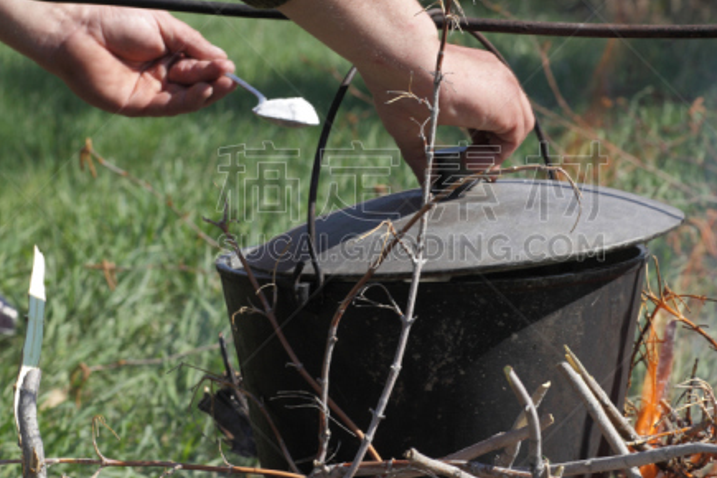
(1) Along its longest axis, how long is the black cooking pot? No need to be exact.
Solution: 0.30m
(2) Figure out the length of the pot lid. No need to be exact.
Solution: 0.30m
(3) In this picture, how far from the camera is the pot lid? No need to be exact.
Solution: 0.98m
